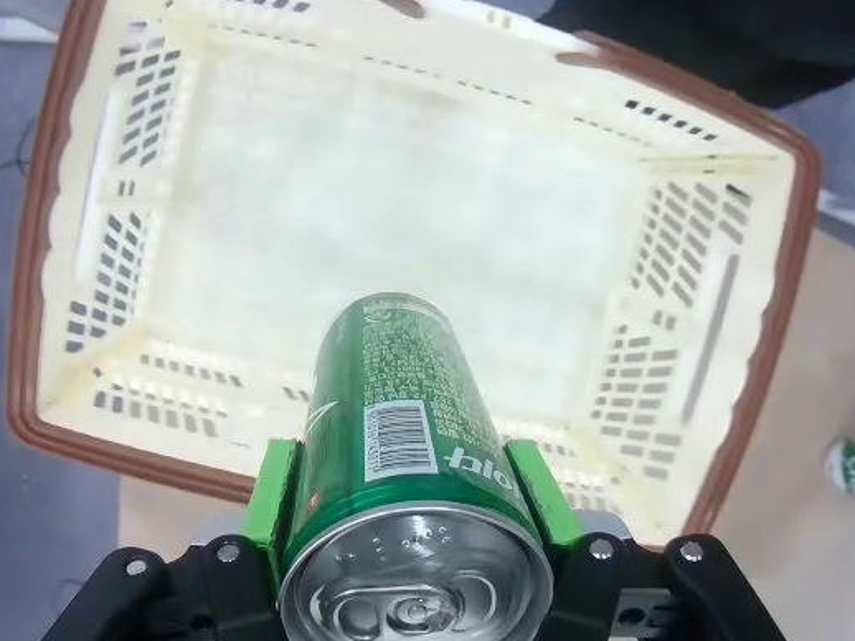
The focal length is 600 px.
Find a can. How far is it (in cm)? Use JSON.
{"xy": [415, 564], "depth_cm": 9.6}
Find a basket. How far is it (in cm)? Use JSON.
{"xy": [283, 134], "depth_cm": 43.3}
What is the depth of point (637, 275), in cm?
42.9
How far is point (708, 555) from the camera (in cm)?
9.0
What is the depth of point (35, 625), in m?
1.509
